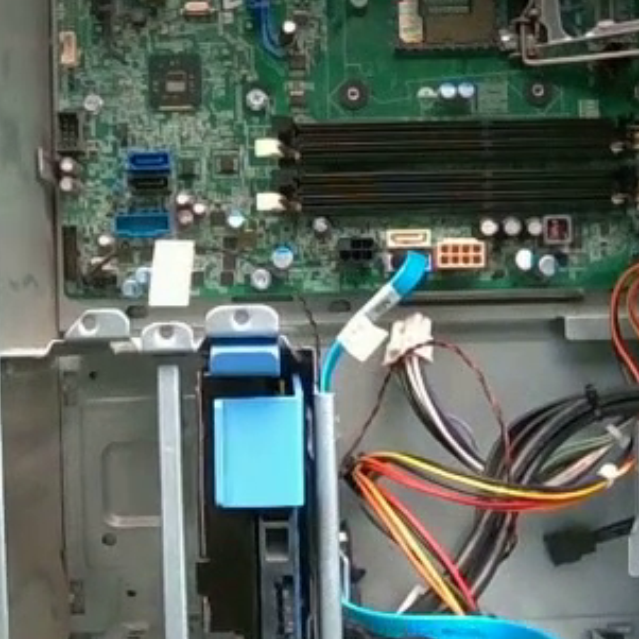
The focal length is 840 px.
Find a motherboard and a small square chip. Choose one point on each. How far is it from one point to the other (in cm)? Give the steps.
Motherboard: pixel (349, 52), depth ~ 34.1 cm
Small square chip: pixel (175, 73), depth ~ 33.9 cm
Difference in the image plane ~ 7.1 cm
Depth difference = 34.1 - 33.9 = 0.2 cm
Straight-line distance = sqrt(difference in the image plane**2 + depth difference**2) = sqrt(7.1**2 + 0.2**2) = 7.1 cm
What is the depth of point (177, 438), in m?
0.20
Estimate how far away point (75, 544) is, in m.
0.35
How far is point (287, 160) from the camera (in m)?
0.34
